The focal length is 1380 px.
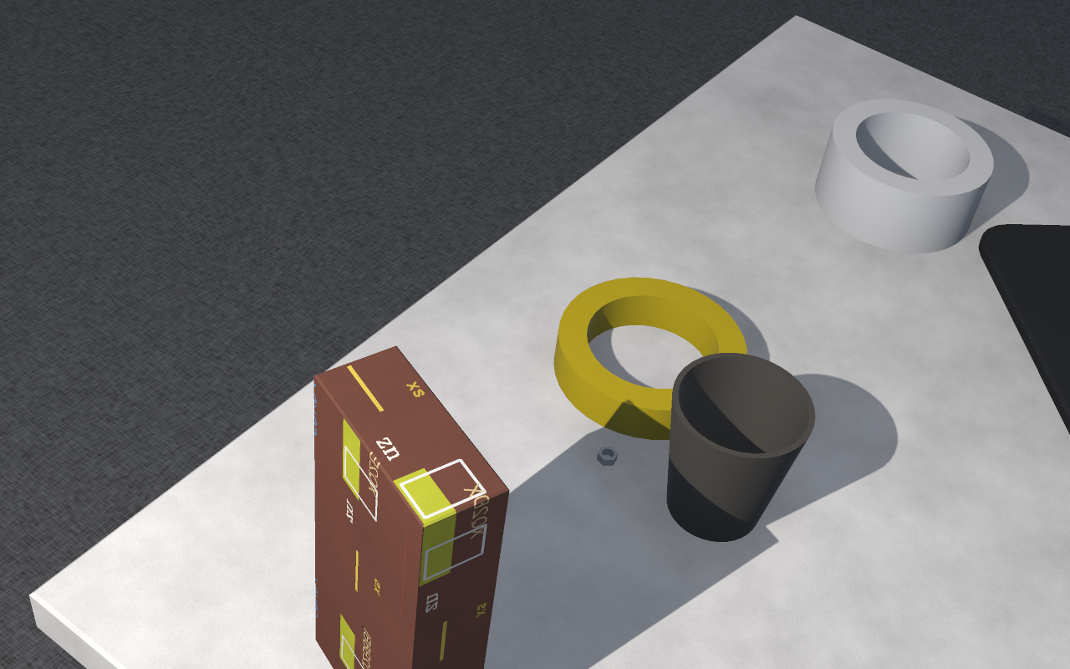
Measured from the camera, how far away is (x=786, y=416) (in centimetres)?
70.2

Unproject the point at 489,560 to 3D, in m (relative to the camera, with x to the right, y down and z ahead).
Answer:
(-0.017, 0.085, 0.518)

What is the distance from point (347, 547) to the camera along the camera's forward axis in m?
0.56

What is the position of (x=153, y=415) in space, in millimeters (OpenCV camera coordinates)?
(-512, 108, 1850)

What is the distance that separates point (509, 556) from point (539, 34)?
2069 mm

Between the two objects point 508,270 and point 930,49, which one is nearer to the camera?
point 508,270

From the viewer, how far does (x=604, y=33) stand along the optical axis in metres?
2.67

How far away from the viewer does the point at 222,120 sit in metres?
2.34

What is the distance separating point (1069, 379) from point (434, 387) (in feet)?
1.24

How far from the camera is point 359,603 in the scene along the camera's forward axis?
0.57 meters

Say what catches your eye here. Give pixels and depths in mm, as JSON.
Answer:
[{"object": "nut", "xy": [609, 452], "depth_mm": 748}]

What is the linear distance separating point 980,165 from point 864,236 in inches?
3.46

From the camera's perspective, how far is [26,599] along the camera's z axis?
1623mm

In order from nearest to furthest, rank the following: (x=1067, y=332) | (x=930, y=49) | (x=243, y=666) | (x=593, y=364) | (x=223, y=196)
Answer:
(x=243, y=666)
(x=593, y=364)
(x=1067, y=332)
(x=223, y=196)
(x=930, y=49)

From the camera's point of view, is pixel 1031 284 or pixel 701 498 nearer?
pixel 701 498

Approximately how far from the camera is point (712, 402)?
0.72 m

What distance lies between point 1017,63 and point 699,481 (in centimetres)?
234.0

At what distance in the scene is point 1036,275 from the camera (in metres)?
0.89
